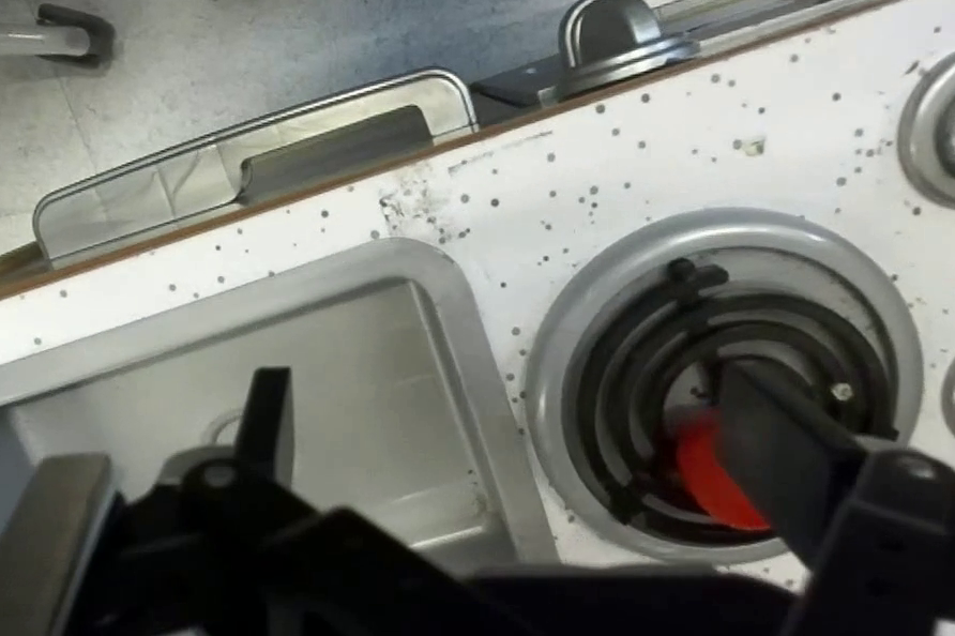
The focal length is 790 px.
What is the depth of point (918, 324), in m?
0.28
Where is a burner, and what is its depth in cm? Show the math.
Location: (731, 284)
Endpoints: (572, 510), (857, 250)
Size in the image = √((857 - 572)² + (510 - 250)²) = 386 px
Real size ≈ 13.4 cm
Distance = focal length × real size / size in the image = 790 × 13.4 / 386 = 27.4 cm
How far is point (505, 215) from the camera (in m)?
0.28
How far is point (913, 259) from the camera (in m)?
0.28
